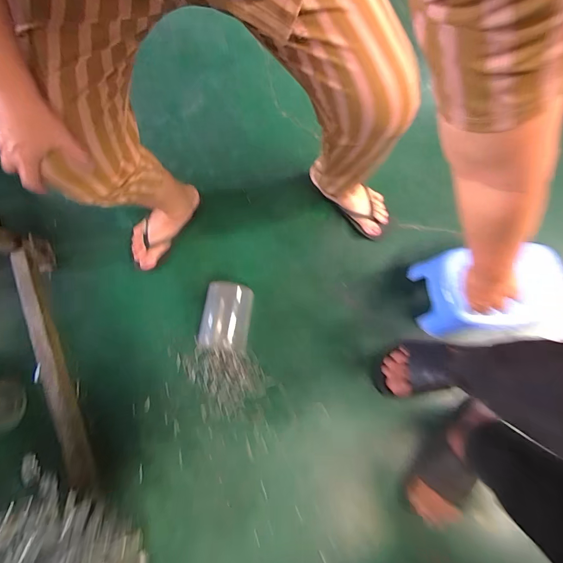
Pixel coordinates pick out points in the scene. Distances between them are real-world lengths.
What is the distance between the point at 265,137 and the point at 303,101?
13.7cm

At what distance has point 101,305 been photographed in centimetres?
79.6

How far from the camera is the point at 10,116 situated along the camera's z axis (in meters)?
0.36

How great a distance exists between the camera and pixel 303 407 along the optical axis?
2.455 ft

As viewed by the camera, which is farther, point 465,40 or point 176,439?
point 176,439

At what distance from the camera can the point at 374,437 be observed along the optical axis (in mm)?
734

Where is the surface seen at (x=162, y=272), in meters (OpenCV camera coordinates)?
(-0.287, -0.027, 0.814)

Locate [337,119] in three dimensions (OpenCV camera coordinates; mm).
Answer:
(82, -241, 484)

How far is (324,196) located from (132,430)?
0.68 metres

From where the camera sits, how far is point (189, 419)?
2.429 feet

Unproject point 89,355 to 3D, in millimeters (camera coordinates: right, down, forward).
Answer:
(-432, 163, 776)

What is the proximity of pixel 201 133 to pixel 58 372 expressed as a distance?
2.193ft

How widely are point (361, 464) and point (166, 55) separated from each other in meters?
1.18

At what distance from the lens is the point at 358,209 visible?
805 mm

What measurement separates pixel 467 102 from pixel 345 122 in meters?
0.28

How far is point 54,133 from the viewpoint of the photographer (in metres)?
0.38

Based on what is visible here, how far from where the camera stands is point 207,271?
0.82 m

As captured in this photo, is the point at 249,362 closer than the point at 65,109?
No

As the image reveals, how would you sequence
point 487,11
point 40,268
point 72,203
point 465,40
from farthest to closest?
1. point 72,203
2. point 40,268
3. point 465,40
4. point 487,11

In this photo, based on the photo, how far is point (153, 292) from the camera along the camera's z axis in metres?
0.81

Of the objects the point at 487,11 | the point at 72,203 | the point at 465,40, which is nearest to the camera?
the point at 487,11

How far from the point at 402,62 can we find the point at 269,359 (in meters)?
0.60

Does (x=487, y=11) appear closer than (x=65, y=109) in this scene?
Yes
